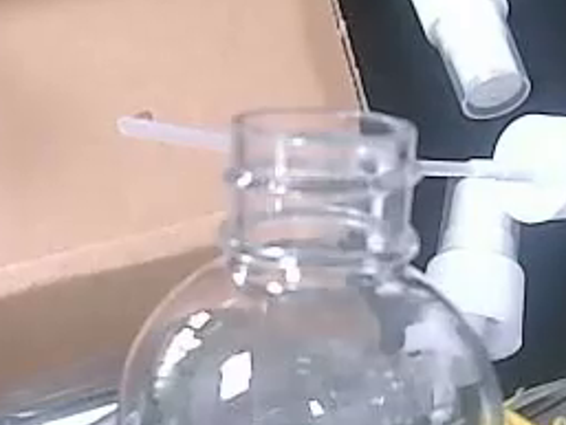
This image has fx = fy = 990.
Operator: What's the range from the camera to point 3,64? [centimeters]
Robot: 42.9 cm.
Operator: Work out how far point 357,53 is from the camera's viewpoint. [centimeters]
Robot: 37.6 cm.
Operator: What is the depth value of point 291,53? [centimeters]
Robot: 37.6 cm.
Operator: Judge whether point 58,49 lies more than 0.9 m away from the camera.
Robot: Nope.
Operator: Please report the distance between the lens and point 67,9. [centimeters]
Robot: 43.8 cm.
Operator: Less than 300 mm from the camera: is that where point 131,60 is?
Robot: Nope.
